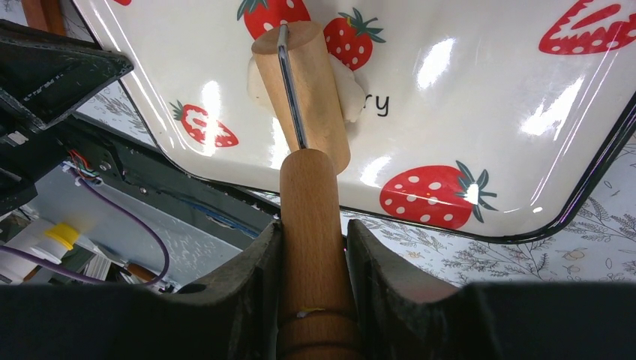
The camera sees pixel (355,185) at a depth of 28.0 cm.
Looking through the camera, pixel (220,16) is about 21.1 cm away.
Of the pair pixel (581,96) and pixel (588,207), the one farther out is pixel (588,207).
